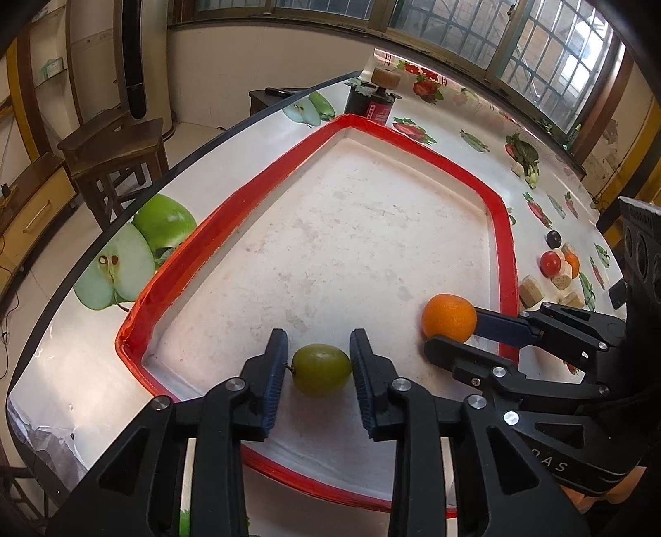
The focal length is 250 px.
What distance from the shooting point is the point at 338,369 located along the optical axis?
104mm

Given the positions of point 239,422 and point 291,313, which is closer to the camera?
point 239,422

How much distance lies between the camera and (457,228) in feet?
0.711

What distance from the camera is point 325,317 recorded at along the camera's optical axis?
0.144m

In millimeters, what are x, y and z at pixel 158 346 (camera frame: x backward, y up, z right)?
(-113, -40, -85)

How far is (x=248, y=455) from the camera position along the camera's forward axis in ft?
0.253

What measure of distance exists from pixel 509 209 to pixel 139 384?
1.431 feet

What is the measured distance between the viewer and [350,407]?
11.9 cm

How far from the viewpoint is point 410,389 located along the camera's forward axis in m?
0.074

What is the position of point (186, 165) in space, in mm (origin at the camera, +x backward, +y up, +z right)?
(-173, 85, -106)

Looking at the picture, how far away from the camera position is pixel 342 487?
0.093m

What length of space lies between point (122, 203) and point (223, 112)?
939 mm

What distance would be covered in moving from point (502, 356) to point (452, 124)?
19.98 inches

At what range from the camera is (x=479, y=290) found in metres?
0.182

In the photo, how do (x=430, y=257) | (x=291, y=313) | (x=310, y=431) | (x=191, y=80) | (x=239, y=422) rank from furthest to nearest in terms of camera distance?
(x=191, y=80), (x=430, y=257), (x=291, y=313), (x=310, y=431), (x=239, y=422)

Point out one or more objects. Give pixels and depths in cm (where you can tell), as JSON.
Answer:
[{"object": "green grape", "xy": [321, 370], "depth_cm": 10.2}, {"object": "tray", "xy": [165, 281], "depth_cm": 11.0}, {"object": "wooden stool", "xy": [116, 153], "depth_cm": 60.9}, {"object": "dark grape", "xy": [554, 238]}]

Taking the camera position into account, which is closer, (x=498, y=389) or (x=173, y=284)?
(x=498, y=389)

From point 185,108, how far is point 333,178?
1977 millimetres
